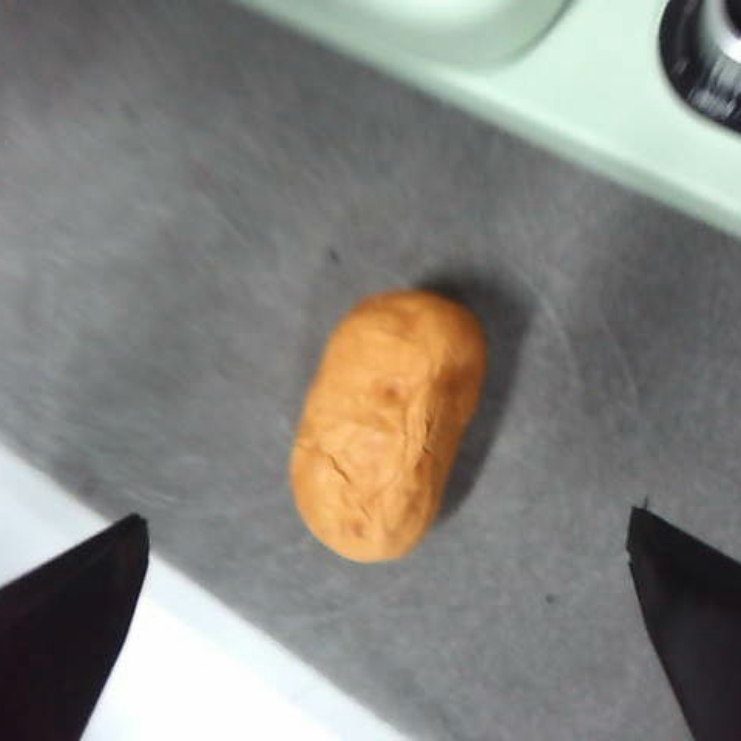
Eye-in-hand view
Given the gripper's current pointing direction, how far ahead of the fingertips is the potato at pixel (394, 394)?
3 inches forward.
